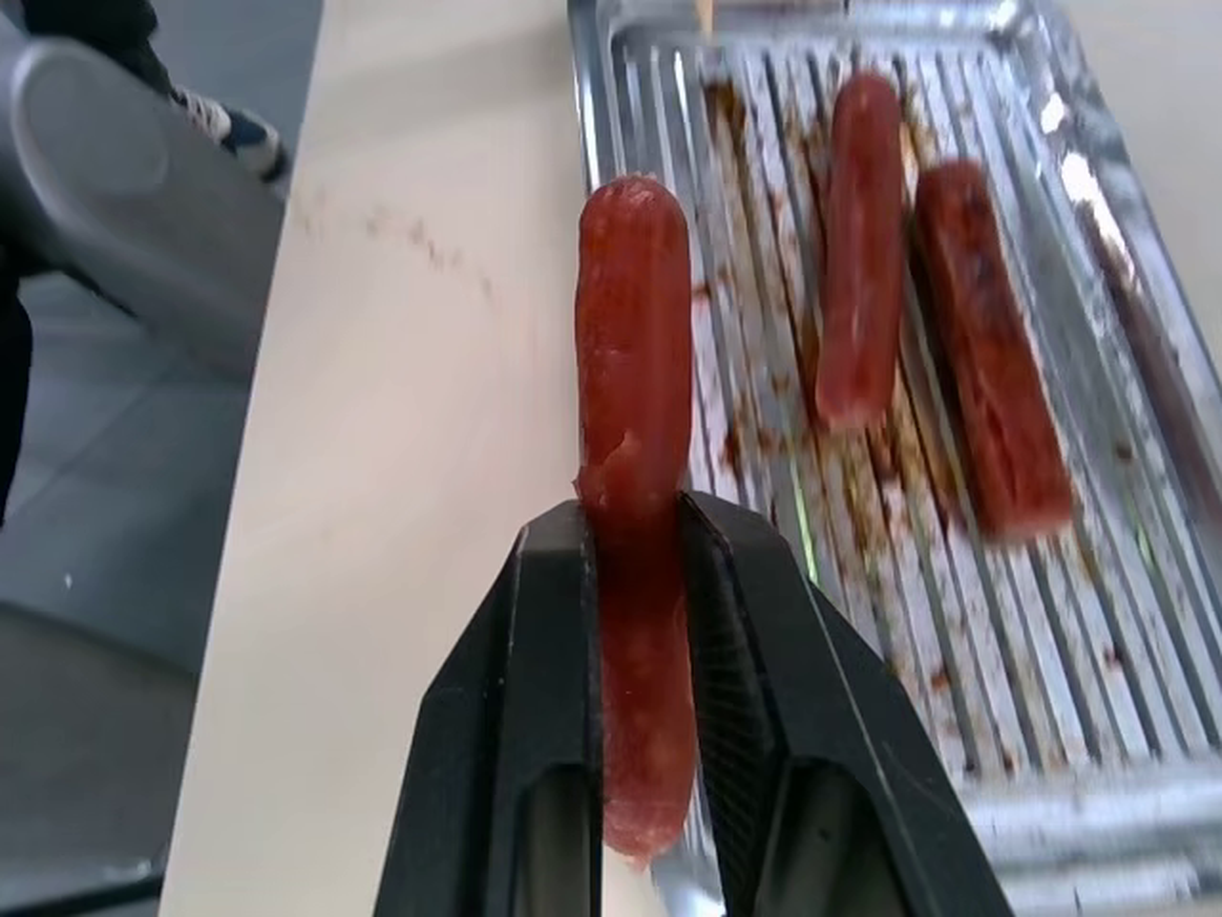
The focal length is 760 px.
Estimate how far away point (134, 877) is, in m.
0.300
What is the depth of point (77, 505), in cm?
80.8
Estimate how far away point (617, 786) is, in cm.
9.3
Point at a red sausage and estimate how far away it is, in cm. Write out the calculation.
Position in the image: (634, 365)
Opposite edges: (630, 176), (641, 862)
Apparent size = sqrt((641 - 630)^2 + (862 - 176)^2) = 686 px
Physical size: about 9.2 cm
Depth = focal length * physical size / apparent size = 760 * 9.2 / 686 = 10.2 cm
